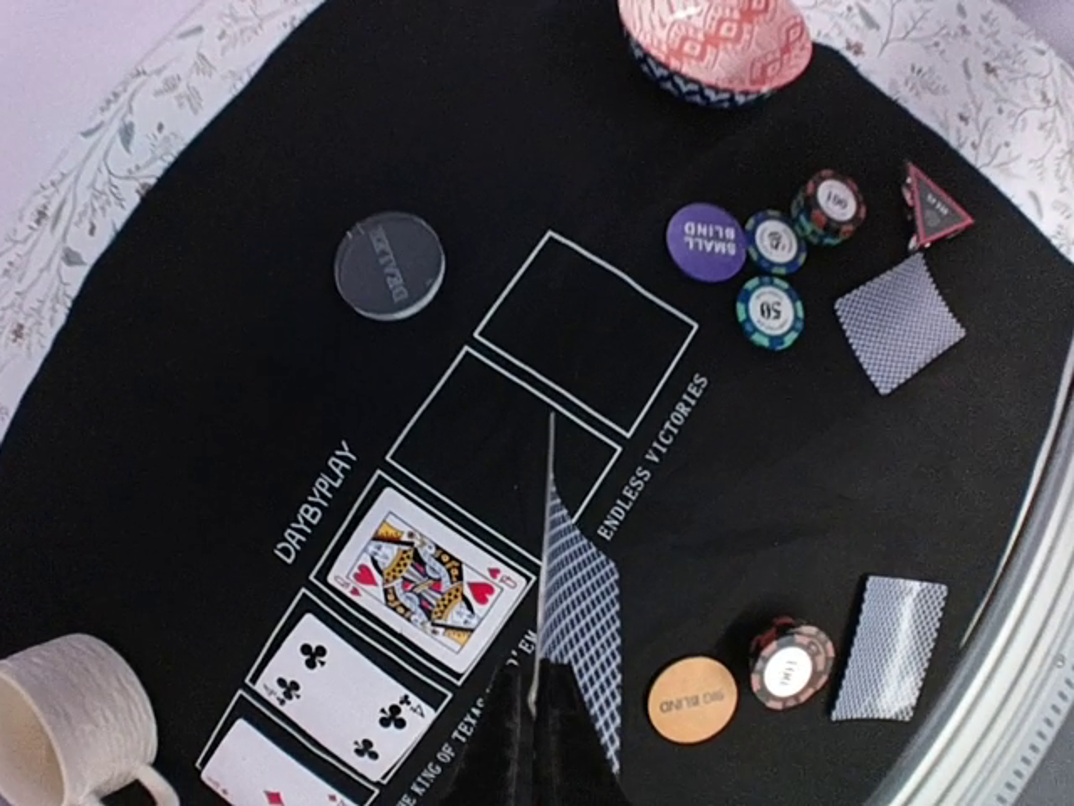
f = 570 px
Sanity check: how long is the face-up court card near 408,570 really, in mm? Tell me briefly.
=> Taking its longest dimension, the face-up court card near 408,570 measures about 87 mm.
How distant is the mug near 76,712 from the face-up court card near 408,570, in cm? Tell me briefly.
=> Straight-line distance, the face-up court card near 408,570 to the mug near 76,712: 20.5 cm.
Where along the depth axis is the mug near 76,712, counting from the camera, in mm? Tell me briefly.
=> Looking through the camera, the mug near 76,712 is about 200 mm away.
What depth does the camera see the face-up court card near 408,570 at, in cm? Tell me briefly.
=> The camera is separated from the face-up court card near 408,570 by 26.9 cm.
